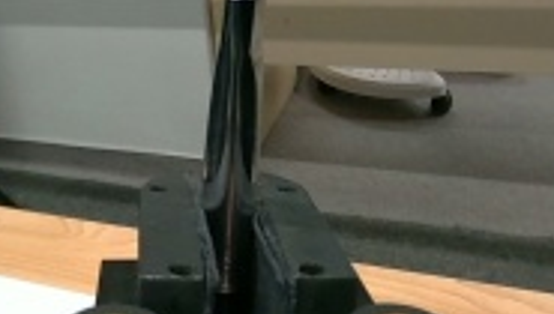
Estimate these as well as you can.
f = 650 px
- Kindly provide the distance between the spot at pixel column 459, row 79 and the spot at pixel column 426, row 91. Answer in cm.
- 28.9 centimetres.
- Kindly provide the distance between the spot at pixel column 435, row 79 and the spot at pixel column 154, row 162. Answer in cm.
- 77.3 centimetres.
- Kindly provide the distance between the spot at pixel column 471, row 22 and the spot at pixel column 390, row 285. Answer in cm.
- 98.4 centimetres.
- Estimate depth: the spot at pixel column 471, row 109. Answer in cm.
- 188.2 centimetres.
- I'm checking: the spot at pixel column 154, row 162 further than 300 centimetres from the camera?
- No.
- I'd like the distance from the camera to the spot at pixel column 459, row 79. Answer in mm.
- 2043 millimetres.
